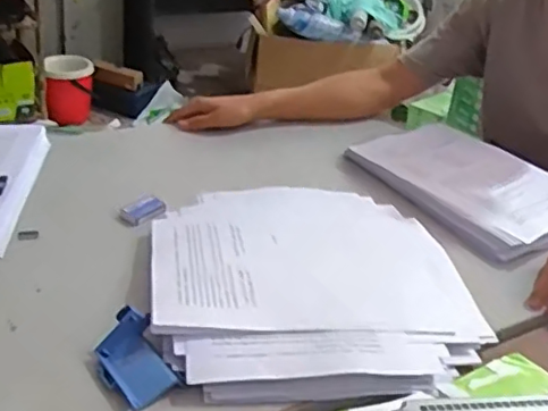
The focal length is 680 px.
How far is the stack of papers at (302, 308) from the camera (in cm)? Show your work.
Edge pixels: (150, 329), (482, 314)
True size ≈ 35.9 cm
Size in pixels = √((482 − 150)² + (329 − 314)²) = 332 px
Depth = focal length × true size ÷ size in pixels = 680 × 35.9 ÷ 332 = 73.5 cm
